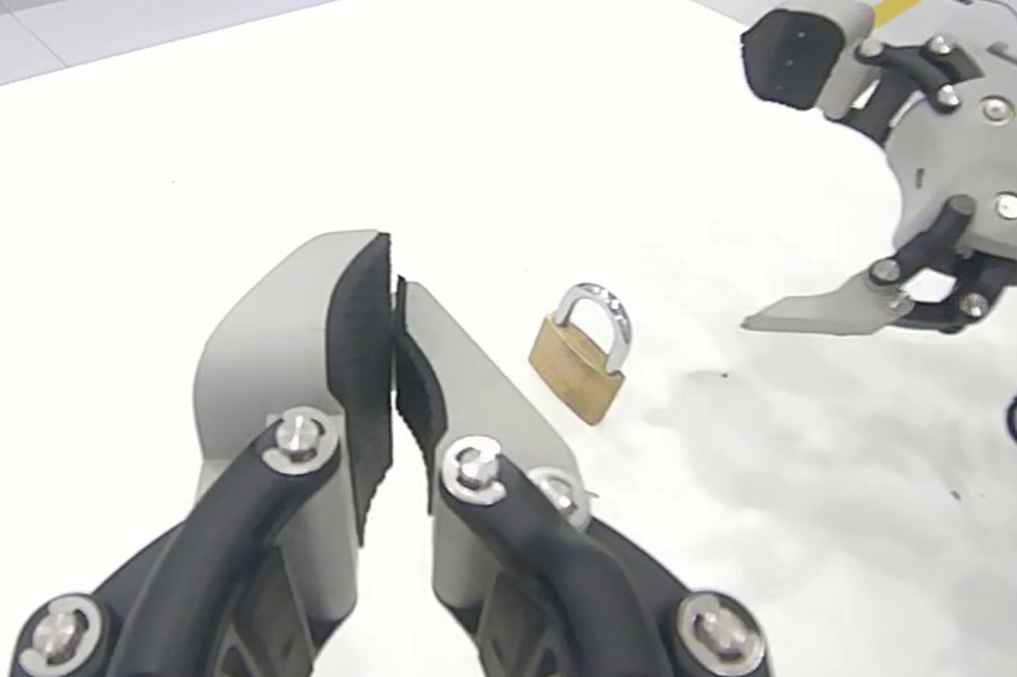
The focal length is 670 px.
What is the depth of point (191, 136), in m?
0.421
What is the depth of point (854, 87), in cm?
28.1
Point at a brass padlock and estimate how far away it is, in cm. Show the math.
Location: (583, 372)
Edge pixels: (546, 316), (625, 378)
Apparent size = √((625 − 546)² + (378 − 316)²) = 100 px
Physical size ≈ 4.3 cm
Distance = focal length × physical size ÷ apparent size = 670 × 4.3 ÷ 100 = 28.8 cm
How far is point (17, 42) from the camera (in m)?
1.615
